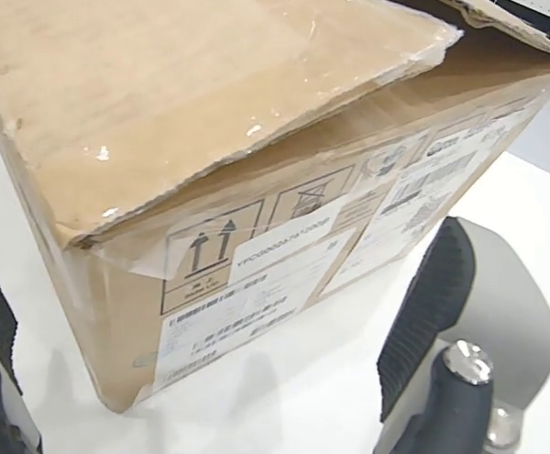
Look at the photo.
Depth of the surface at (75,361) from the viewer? 239 mm
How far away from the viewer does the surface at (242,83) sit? 125 mm
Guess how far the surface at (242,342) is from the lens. 262 mm
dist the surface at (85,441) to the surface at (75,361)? 41 mm
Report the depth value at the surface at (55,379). 232 mm
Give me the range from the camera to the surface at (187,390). 247 mm
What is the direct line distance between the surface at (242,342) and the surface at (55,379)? 105 mm
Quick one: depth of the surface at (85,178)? 107 mm
